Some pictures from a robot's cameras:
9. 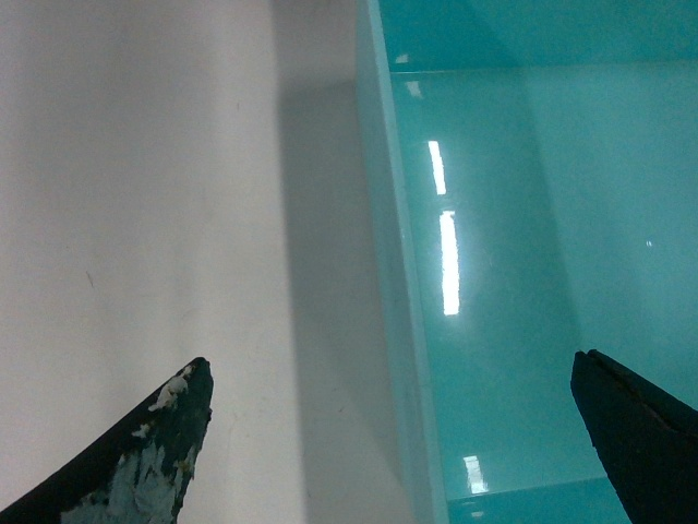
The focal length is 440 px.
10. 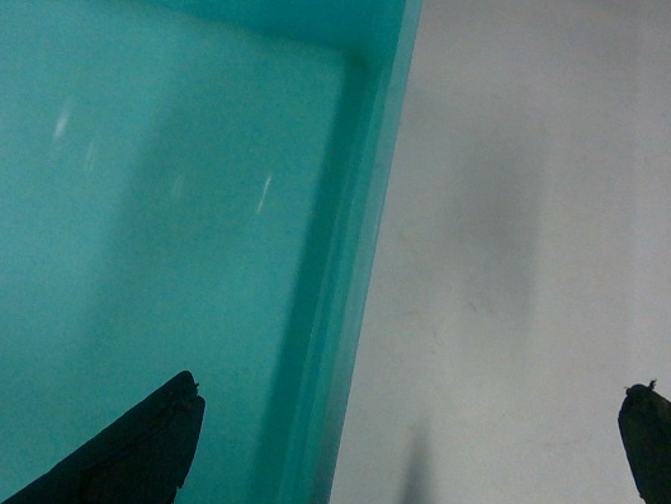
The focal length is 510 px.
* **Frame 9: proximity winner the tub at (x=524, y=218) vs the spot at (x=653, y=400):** The spot at (x=653, y=400)
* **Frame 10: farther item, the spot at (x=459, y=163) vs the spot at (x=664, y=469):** The spot at (x=459, y=163)
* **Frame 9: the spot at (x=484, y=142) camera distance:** 23.9 cm
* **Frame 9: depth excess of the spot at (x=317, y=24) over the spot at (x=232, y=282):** 3.8 cm
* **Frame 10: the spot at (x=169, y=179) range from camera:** 22.0 cm
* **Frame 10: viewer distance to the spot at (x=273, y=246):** 21.3 cm
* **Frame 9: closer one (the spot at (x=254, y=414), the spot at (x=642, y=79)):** The spot at (x=254, y=414)
